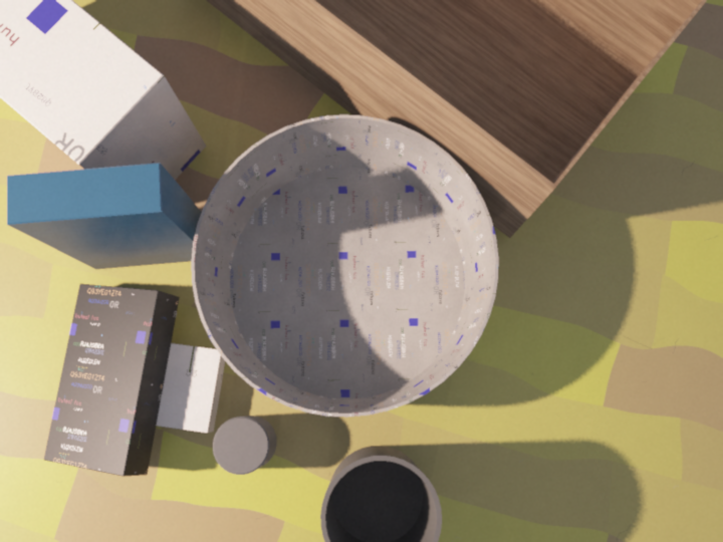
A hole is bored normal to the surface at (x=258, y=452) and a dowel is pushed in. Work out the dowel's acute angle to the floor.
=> 90°
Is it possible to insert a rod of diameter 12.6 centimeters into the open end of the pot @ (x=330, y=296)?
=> yes
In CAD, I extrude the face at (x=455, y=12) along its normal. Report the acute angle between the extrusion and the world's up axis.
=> 0°
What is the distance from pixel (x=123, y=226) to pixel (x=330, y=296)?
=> 17.7 centimeters
